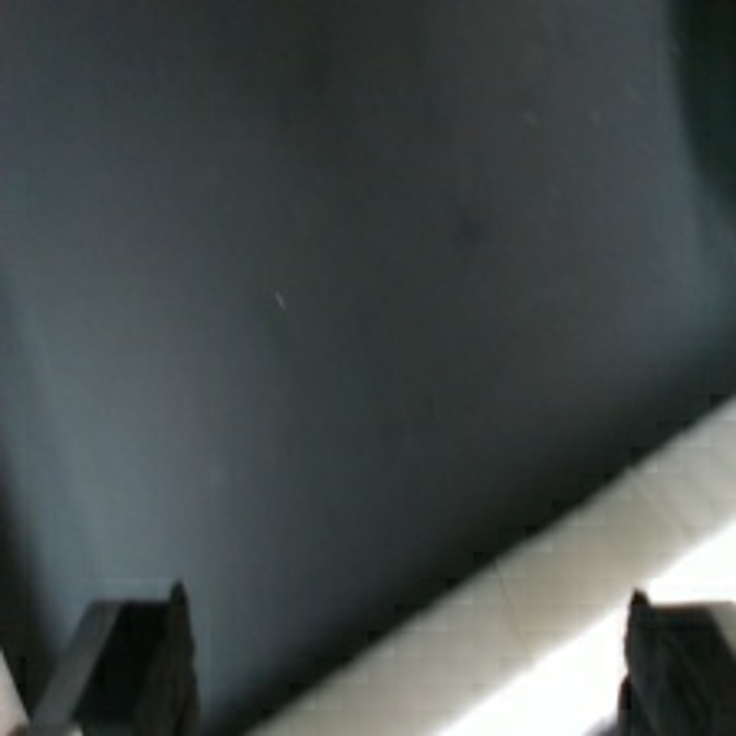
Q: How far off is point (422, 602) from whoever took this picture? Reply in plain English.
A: The camera's distance to point (422, 602) comes out to 17.5 centimeters.
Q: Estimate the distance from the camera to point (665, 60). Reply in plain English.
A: From where the picture was taken, point (665, 60) is about 15.6 centimeters away.
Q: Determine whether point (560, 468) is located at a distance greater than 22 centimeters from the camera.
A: No.
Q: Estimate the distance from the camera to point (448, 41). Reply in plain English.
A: From where the picture was taken, point (448, 41) is about 14.6 centimeters away.
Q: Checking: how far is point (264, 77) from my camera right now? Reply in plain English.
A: Seen from the camera, point (264, 77) lies at a depth of 14.1 centimeters.
